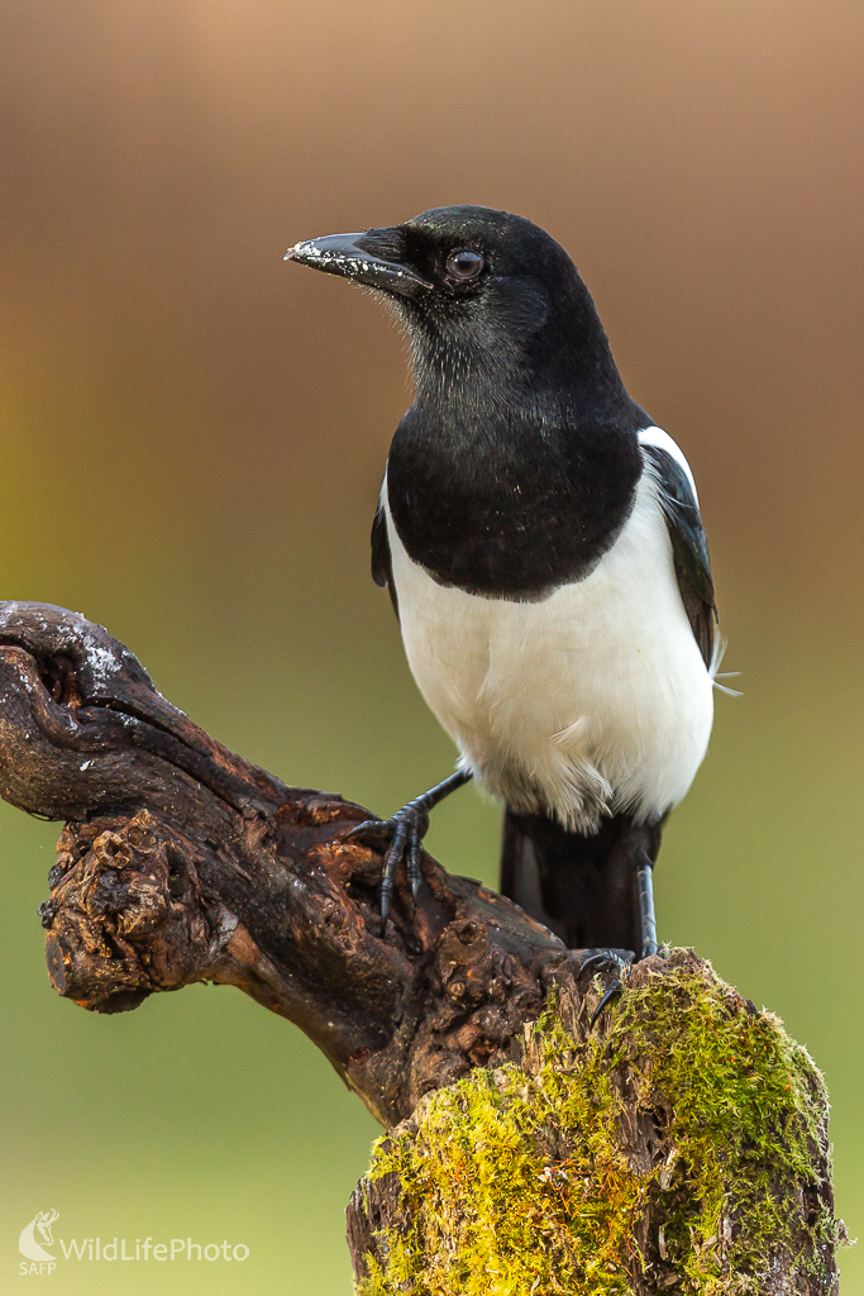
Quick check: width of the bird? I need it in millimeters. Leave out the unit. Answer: 77
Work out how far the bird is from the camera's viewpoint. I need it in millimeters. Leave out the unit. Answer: 443
